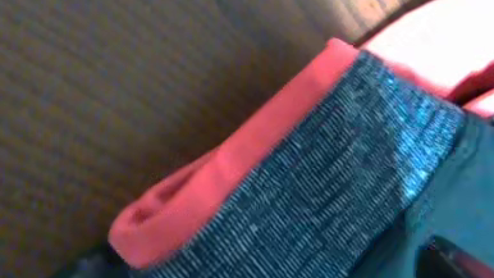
What lateral and vertical jog brings the TCP onto the line toward the fabric at 243,238?
0.5 centimetres to the left, 1.0 centimetres up
